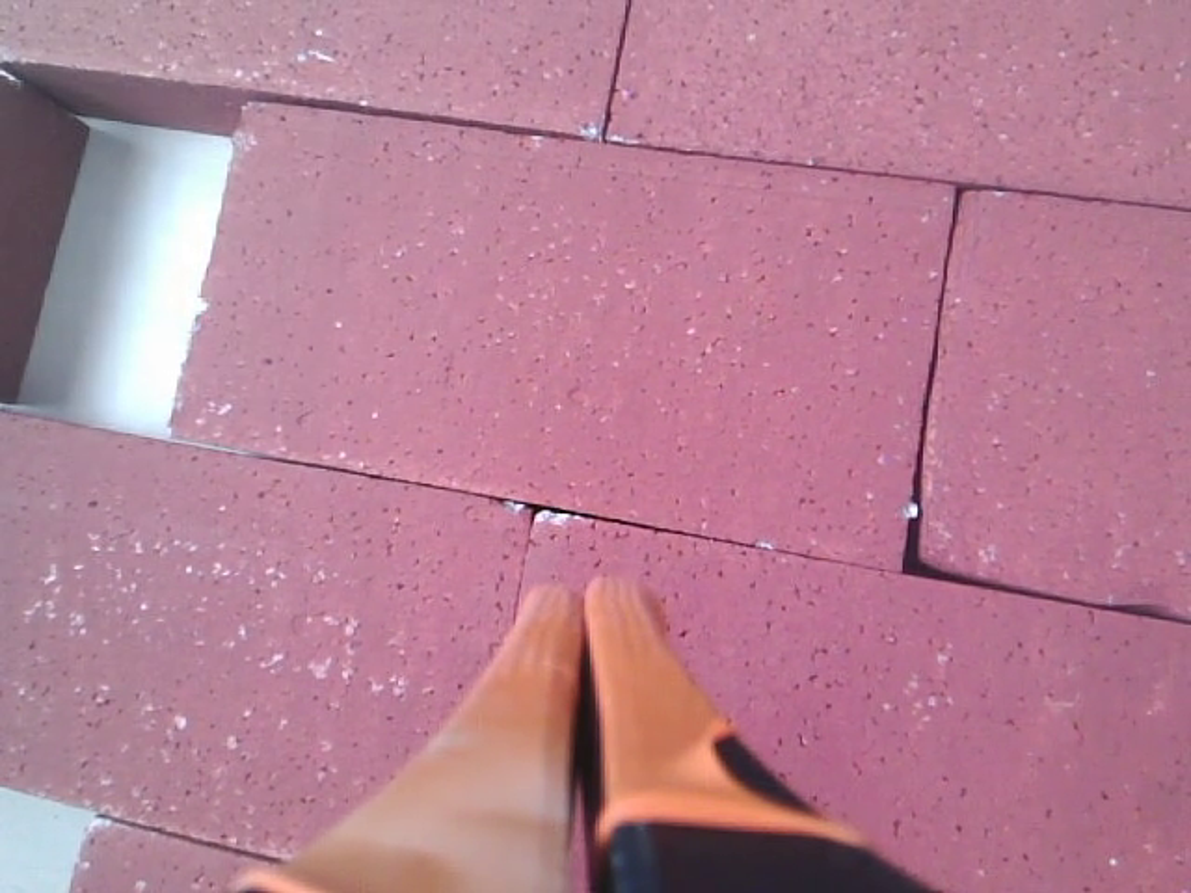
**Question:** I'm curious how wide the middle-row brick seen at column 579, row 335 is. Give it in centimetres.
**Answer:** 11.6 centimetres

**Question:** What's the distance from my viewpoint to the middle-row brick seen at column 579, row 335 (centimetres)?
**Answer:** 29.1 centimetres

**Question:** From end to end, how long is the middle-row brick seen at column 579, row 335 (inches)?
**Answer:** 9.3 inches

